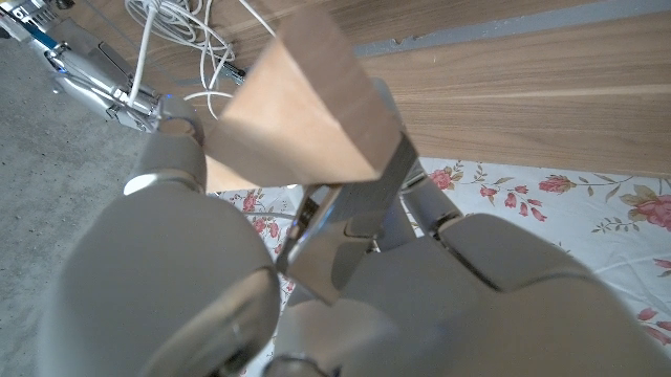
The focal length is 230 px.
| the spot at pixel (499, 215) camera range (millimeters) | 420 |
| farther one between the spot at pixel (591, 156) and the spot at pixel (232, 49) | spot at pixel (232, 49) |
| depth of the spot at pixel (445, 176) (millimeters) | 497 |
